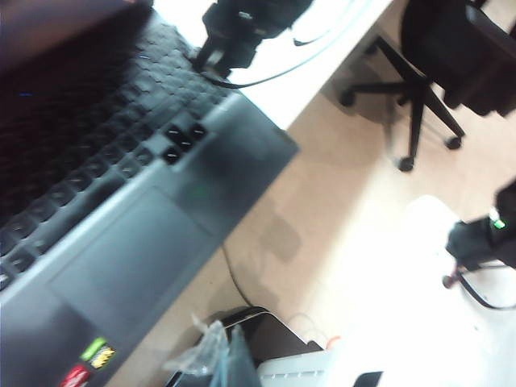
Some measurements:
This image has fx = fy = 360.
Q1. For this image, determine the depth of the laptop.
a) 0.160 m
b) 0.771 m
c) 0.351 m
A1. c) 0.351 m

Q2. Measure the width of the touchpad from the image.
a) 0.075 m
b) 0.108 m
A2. a) 0.075 m

